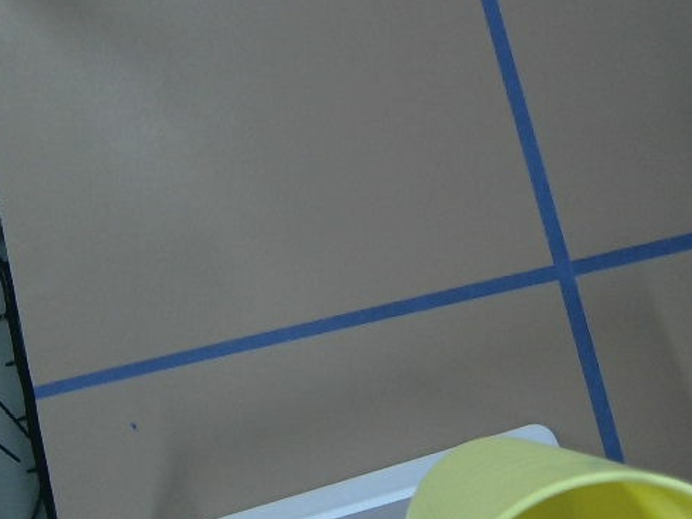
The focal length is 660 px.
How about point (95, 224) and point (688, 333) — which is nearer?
point (688, 333)

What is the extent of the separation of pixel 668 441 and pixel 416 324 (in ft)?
0.537

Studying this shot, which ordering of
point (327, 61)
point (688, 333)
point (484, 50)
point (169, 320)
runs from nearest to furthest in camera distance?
1. point (688, 333)
2. point (484, 50)
3. point (327, 61)
4. point (169, 320)

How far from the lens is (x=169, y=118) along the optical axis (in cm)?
47.8

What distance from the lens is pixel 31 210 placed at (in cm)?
50.9

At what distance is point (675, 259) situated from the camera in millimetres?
383

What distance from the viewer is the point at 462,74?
1.377ft

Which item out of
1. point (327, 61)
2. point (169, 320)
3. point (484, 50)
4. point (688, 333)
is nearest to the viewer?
point (688, 333)

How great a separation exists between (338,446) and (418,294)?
0.374 feet

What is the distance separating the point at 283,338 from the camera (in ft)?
1.479

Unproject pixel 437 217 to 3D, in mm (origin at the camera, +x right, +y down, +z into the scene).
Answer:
(59, -27, 423)

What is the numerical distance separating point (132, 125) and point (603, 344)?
358mm

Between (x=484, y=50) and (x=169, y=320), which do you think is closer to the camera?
(x=484, y=50)

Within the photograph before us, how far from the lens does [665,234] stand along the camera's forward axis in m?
0.384

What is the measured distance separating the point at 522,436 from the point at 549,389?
0.033 meters

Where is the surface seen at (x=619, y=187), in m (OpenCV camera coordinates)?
(0.165, -0.044, 0.392)

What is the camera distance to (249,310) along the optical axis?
458 millimetres

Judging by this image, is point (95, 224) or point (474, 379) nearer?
point (474, 379)

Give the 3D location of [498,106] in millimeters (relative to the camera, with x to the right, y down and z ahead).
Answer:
(97, -97, 413)

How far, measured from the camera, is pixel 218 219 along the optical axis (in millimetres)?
466

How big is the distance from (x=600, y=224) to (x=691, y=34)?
0.124m

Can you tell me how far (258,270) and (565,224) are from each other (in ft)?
0.674

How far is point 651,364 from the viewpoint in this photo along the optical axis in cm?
38.5
